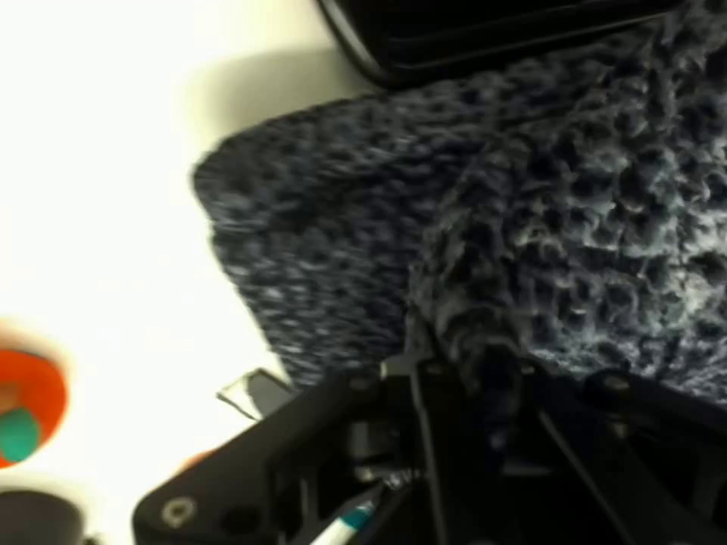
Pixel (503,330) lies at roughly 14 centimetres from the camera.
Pixel (597,207) lies at roughly 16 centimetres from the camera.
Pixel (713,519) lies at roughly 10 centimetres from the camera.
Pixel (252,291) lies at roughly 31 centimetres from the camera.
Pixel (470,431) lies at roughly 10 centimetres from the camera.
Pixel (12,460) lies at roughly 36 centimetres from the camera.
